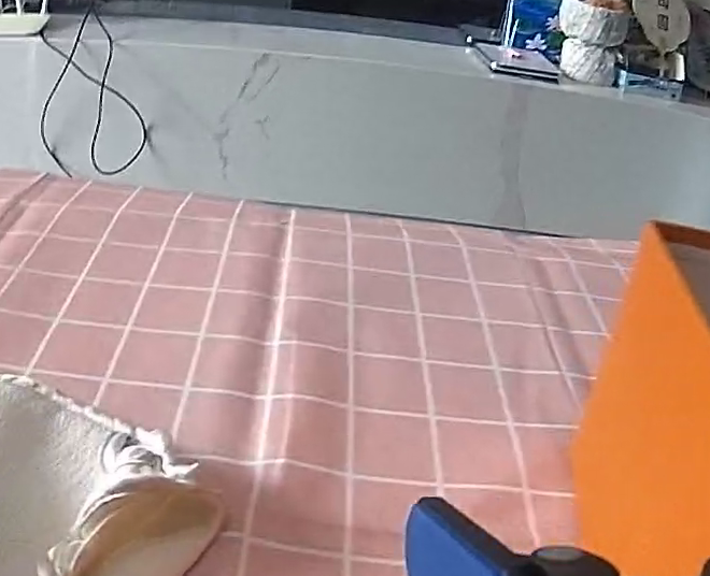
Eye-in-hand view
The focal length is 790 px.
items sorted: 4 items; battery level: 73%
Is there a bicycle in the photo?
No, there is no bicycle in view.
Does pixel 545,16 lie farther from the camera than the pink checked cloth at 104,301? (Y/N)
Y.
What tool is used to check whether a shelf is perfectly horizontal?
A spirit level.
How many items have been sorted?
4 items have been sorted.
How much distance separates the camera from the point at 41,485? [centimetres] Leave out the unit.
28.7
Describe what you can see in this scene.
A pink cloth with a white grid pattern covers the surface in front, with an open orange box on the right and a cream, fabric-like item at the lower left. Behind it is a grey marble-look ledge with a black cable hanging down on the left and some small items on top at the right. A blue gripper part shows at the bottom edge.
